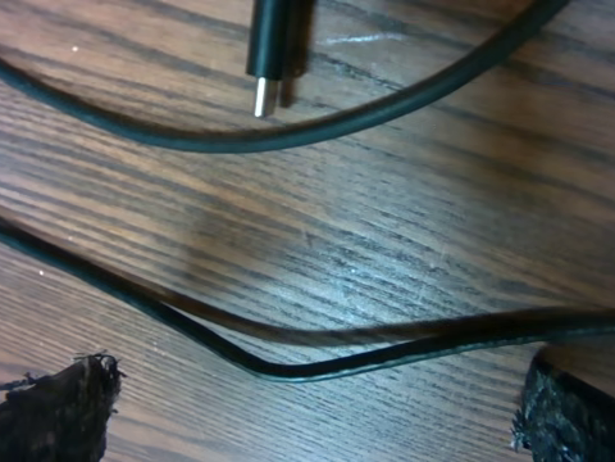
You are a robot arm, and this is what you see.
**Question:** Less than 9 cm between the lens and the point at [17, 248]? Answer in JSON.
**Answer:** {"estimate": false}

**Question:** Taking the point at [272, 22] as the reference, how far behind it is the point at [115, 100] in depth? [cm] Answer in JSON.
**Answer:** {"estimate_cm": 2.2}

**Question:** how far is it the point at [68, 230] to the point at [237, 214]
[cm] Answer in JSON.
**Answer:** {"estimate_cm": 5.6}

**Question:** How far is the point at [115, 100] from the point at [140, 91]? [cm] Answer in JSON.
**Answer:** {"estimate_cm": 0.8}

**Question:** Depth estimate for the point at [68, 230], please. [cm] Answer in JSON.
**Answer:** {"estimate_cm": 12.1}

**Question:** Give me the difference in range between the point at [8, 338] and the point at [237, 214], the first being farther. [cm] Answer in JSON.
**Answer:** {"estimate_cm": 5.4}

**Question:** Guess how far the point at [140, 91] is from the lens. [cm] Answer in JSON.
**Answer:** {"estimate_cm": 9.5}

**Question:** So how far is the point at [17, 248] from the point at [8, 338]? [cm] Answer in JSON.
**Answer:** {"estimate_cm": 4.6}

